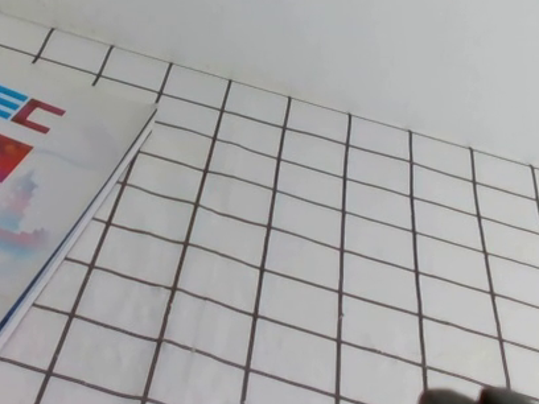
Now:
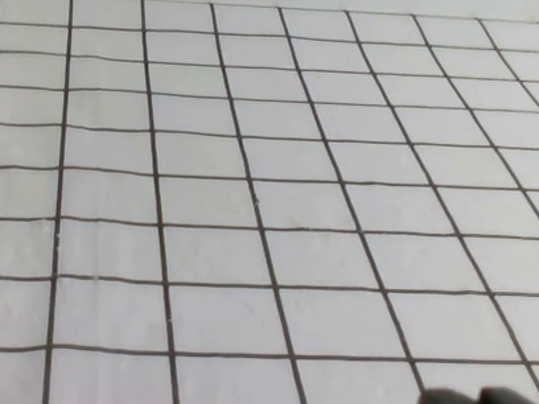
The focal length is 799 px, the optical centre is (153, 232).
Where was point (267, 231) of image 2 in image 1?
[343, 345]
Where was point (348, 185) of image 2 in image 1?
[425, 320]
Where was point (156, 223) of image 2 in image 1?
[252, 313]
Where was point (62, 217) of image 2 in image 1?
[178, 288]
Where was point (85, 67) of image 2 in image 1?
[226, 153]
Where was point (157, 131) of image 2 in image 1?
[273, 228]
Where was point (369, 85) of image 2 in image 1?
[471, 227]
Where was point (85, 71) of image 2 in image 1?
[225, 157]
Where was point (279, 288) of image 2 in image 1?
[340, 399]
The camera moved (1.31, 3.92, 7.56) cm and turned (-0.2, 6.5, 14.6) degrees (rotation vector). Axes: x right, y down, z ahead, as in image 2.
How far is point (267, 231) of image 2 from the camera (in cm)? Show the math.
In image 1: (343, 345)
Lens distortion: small
Without the rotation = (343, 345) rotated by (0.2, -6.5, -14.6) degrees = (272, 301)
Shift in y = 301 - 231 = 70 px
Pixels from centre = 301 - 232 = 69 px
Depth = (focal length * move down - pixels from centre * move ahead) / shift = (799 * 3.92 - 69 * 7.56) / 70 = (3132.08 - 521.64) / 70 = 2610.44 / 70 = 37.3 cm
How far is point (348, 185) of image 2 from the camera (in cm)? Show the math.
In image 1: (425, 320)
Lens distortion: small
Without the rotation = (425, 320) rotated by (0.2, -6.5, -14.6) degrees = (340, 257)
Shift in y = 257 - 185 = 72 px
Pixels from centre = 257 - 232 = 25 px
Depth = (focal length * move down - pixels from centre * move ahead) / shift = (799 * 3.92 - 25 * 7.56) / 72 = (3132.08 - 189) / 72 = 2943.08 / 72 = 40.9 cm
